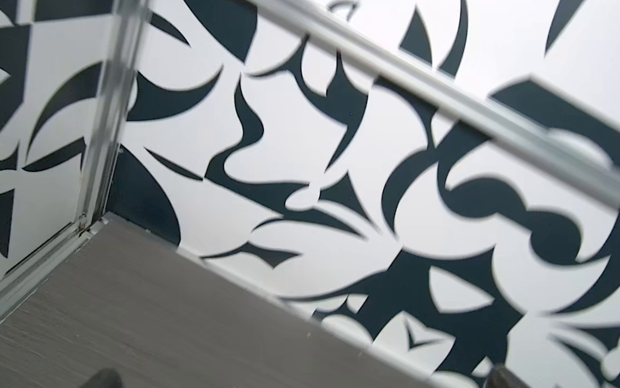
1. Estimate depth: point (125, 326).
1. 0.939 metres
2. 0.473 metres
2
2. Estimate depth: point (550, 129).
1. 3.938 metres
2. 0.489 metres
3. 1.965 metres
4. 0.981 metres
2
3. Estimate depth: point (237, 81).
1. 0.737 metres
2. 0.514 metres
2
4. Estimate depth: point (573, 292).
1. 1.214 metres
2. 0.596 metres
2
